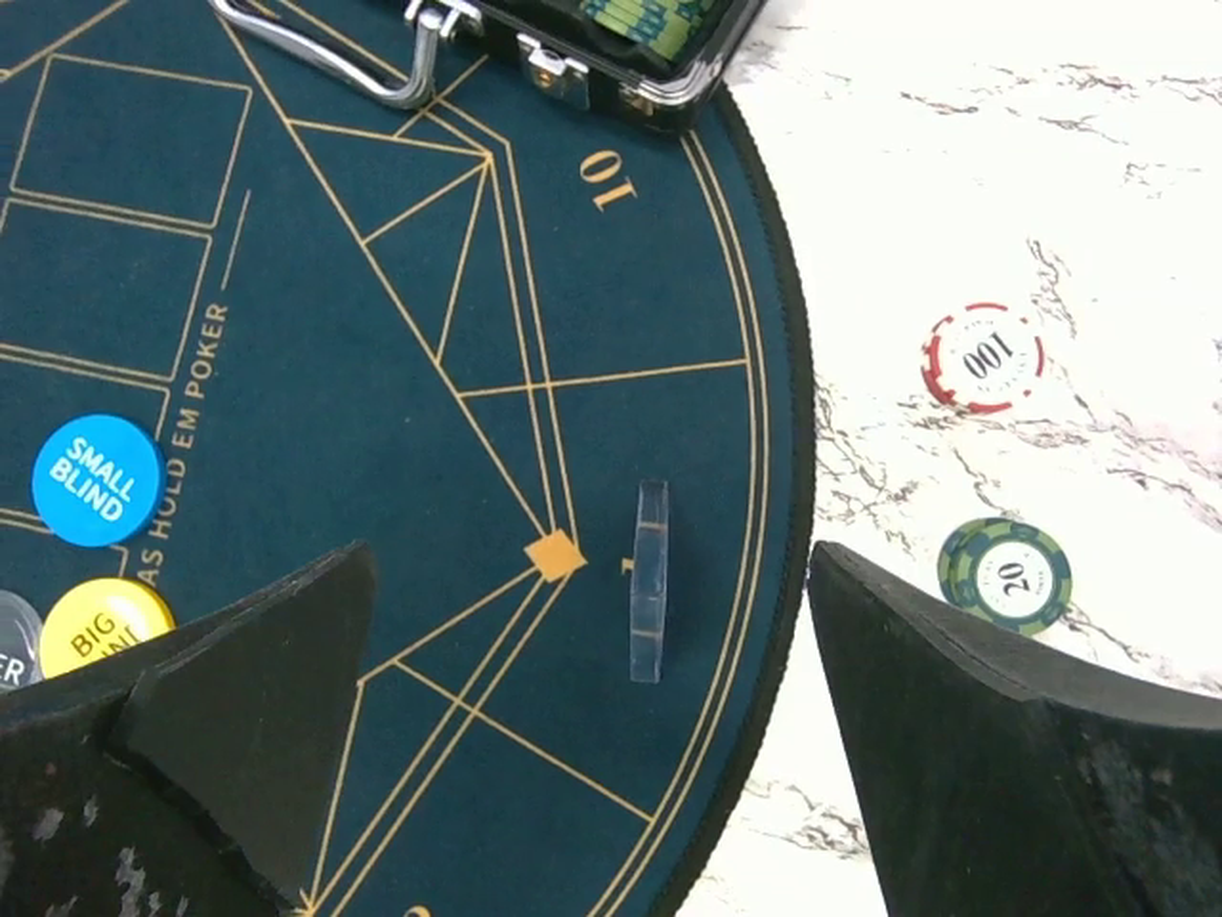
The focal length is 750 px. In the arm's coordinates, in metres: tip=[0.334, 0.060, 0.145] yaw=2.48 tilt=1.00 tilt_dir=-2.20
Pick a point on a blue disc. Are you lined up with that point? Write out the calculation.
Blue disc: pixel (100, 469)
Going straight down, the gripper lands at: (619, 562)
Gap right in the picture ≈ -0.199 m
Gap up in the picture ≈ 0.038 m
Picture right, in the arm's axes = (cos(yaw), sin(yaw)) = (cos(2.48), sin(2.48)) = (-0.789, 0.614)
Picture up, in the arm's axes = (-sin(yaw), cos(yaw)) = (-0.614, -0.789)
Move = gap right × picture right + gap up × picture up = -0.199 × (-0.789, 0.614) + 0.038 × (-0.614, -0.789) = (0.134, -0.152) m
New position = tip + move = (0.334, 0.060) + (0.134, -0.152) = (0.468, -0.092) m
Distance to move = √(0.134² + (-0.152)²) = 0.203 m
Lined up (within 0.02 m)? 0.203 ≥ 0.02, so no
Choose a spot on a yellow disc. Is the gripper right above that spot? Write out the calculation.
Yellow disc: pixel (100, 619)
Going straight down, the gripper lands at: (619, 562)
Gap right in the picture ≈ -0.195 m
Gap up in the picture ≈ -0.020 m
Picture right, in the arm's axes = (cos(yaw), sin(yaw)) = (cos(2.48), sin(2.48)) = (-0.789, 0.614)
Picture up, in the arm's axes = (-sin(yaw), cos(yaw)) = (-0.614, -0.789)
Move = gap right × picture right + gap up × picture up = -0.195 × (-0.789, 0.614) + (-0.020) × (-0.614, -0.789) = (0.166, -0.104) m
New position = tip + move = (0.334, 0.060) + (0.166, -0.104) = (0.500, -0.044) m
Distance to move = √(0.166² + (-0.104)²) = 0.196 m
Lined up (within 0.02 m)? 0.196 ≥ 0.02, so no
